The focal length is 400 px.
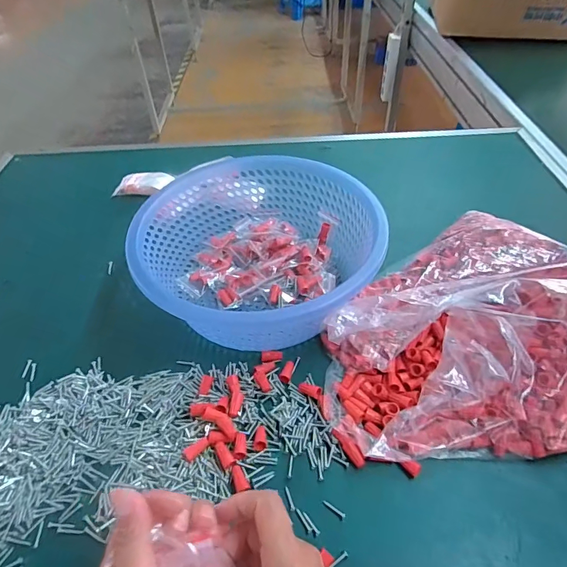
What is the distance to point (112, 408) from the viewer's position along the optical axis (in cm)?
39.5

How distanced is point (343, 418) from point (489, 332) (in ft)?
0.56

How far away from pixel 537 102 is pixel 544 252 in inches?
37.31

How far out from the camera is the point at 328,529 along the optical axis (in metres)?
0.32

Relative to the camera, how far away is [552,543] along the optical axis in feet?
1.03

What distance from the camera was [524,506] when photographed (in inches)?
13.02

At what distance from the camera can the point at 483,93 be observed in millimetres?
907

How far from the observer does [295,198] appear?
54.7 centimetres

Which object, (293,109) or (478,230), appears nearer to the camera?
(478,230)

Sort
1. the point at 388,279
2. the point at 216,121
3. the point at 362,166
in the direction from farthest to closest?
1. the point at 216,121
2. the point at 362,166
3. the point at 388,279

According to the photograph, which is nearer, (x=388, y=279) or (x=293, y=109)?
(x=388, y=279)

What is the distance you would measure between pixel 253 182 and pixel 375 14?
1725mm

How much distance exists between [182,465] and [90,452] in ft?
0.30

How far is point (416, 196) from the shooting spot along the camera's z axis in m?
0.72

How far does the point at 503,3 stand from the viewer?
106.2cm

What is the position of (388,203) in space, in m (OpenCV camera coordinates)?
(0.191, -0.145, 0.730)

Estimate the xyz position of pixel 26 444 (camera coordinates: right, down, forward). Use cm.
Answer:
(-23.9, 14.9, 37.2)

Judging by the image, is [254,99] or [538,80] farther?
[254,99]

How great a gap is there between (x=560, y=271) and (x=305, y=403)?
328 mm

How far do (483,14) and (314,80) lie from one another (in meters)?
1.60

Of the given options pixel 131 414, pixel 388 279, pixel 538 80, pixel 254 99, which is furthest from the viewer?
pixel 254 99

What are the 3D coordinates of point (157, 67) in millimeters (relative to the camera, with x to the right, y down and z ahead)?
(-778, -1331, 2469)

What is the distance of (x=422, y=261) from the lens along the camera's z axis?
1.589ft
